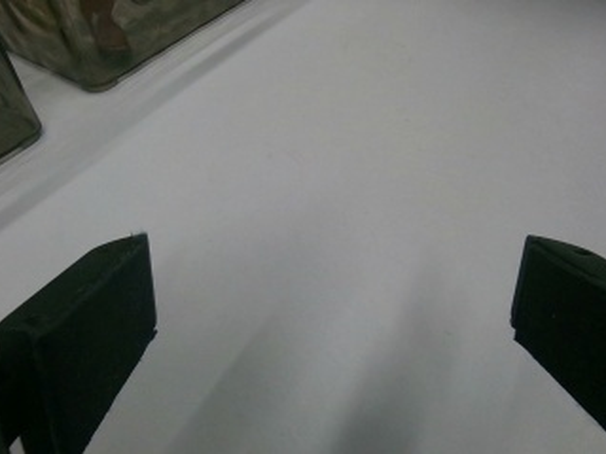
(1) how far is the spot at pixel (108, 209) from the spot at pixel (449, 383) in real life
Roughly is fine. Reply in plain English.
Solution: The distance from the spot at pixel (449, 383) to the spot at pixel (108, 209) is 139 mm.
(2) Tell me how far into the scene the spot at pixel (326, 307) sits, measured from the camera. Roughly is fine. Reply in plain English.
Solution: In camera coordinates, the spot at pixel (326, 307) has a depth of 142 mm.
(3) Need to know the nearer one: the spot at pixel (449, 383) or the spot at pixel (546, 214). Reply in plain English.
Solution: Depth-wise, of the spot at pixel (449, 383) and the spot at pixel (546, 214), the nearer is the spot at pixel (449, 383).
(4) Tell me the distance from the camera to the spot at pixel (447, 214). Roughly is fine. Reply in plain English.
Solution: The range from the camera to the spot at pixel (447, 214) is 171 mm.
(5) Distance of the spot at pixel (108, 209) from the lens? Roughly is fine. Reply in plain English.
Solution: The distance between the camera and the spot at pixel (108, 209) comes out to 162 mm.
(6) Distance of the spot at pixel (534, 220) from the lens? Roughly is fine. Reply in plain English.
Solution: In this image, the depth of the spot at pixel (534, 220) is roughly 173 mm.
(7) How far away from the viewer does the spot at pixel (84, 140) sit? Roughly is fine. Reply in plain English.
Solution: From where the picture was taken, the spot at pixel (84, 140) is about 184 mm away.
